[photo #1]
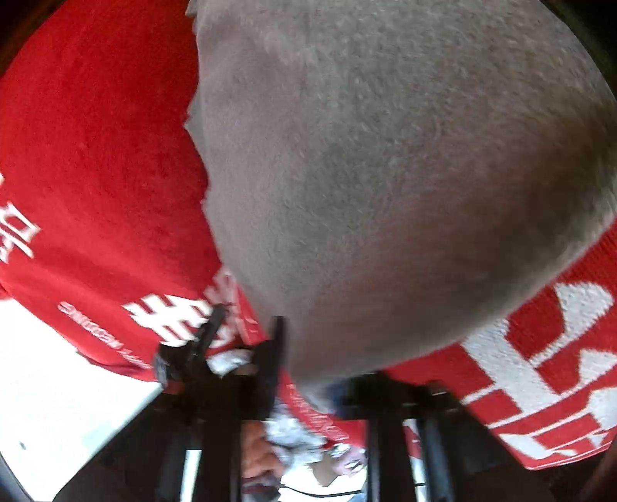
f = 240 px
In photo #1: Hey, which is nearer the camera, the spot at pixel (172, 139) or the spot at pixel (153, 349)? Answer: spot at pixel (172, 139)
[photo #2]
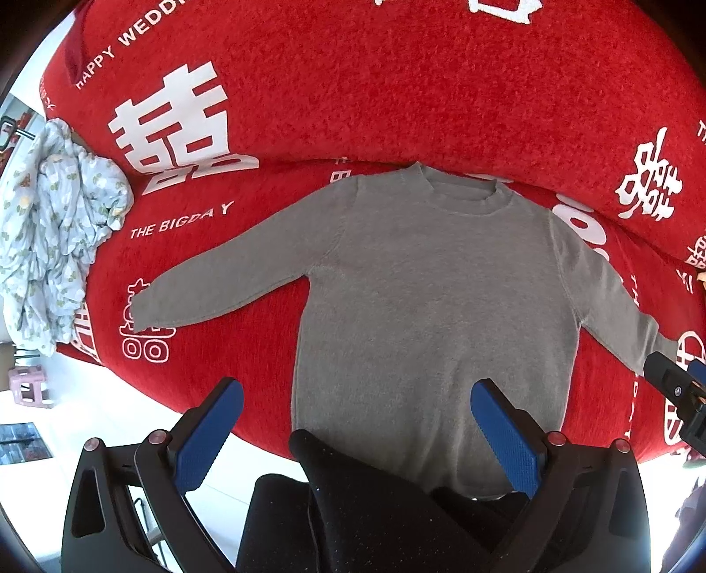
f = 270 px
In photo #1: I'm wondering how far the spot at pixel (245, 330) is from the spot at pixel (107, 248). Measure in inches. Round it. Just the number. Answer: 17
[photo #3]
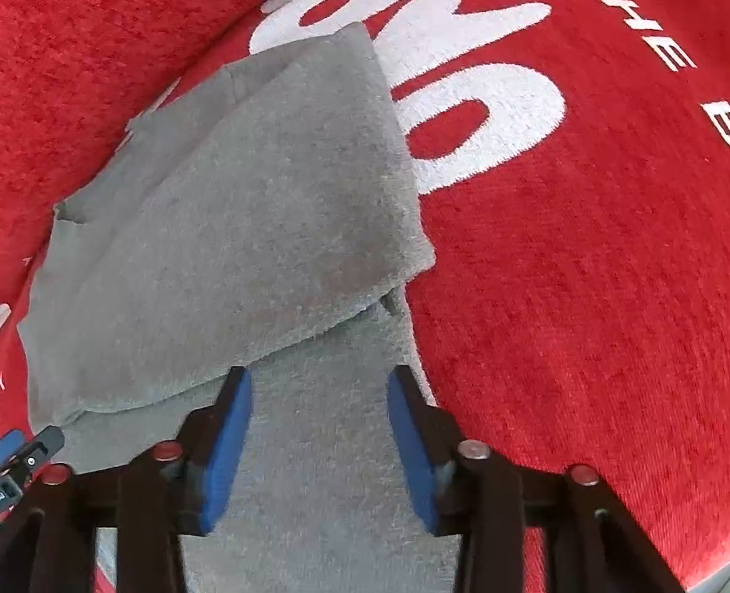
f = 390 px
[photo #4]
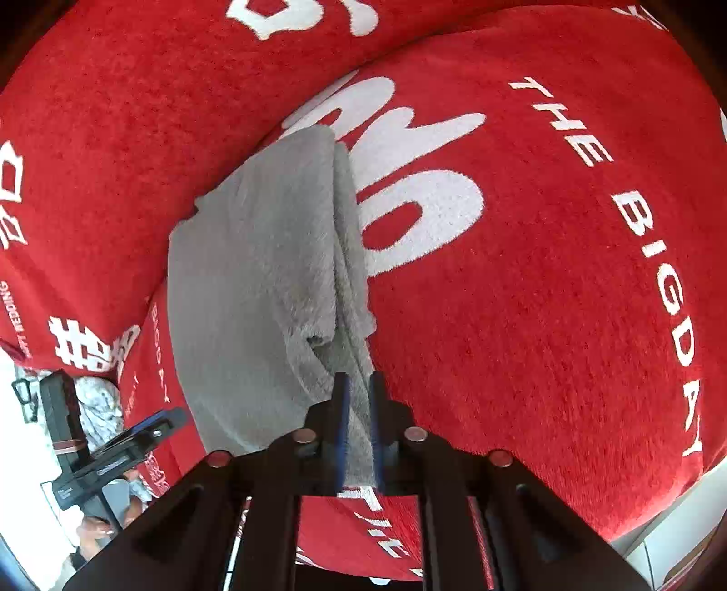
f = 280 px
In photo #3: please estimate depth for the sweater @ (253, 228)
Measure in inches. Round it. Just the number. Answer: 8
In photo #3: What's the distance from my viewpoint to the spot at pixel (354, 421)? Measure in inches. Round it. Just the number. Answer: 7
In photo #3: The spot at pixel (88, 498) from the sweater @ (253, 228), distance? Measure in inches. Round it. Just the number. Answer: 7
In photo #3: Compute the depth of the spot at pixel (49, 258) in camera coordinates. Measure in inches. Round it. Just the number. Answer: 14
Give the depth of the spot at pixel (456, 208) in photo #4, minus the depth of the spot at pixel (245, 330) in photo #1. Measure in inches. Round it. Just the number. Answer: -18
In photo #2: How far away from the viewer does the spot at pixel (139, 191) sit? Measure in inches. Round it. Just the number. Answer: 19
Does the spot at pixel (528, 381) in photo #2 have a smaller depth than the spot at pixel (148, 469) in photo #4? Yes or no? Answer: yes
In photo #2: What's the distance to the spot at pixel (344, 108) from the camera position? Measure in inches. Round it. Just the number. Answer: 11
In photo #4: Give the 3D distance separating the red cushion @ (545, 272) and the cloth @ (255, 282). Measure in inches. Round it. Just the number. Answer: 7
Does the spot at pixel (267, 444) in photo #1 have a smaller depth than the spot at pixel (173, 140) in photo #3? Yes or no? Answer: yes
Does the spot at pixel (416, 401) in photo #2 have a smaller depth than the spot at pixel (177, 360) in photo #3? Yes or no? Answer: no
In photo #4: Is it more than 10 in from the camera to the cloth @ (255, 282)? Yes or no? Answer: no
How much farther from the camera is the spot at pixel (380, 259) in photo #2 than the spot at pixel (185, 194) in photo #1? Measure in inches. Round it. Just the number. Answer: 2
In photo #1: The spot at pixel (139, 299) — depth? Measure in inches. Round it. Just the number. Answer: 16
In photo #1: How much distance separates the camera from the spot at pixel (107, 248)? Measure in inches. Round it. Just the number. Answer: 10
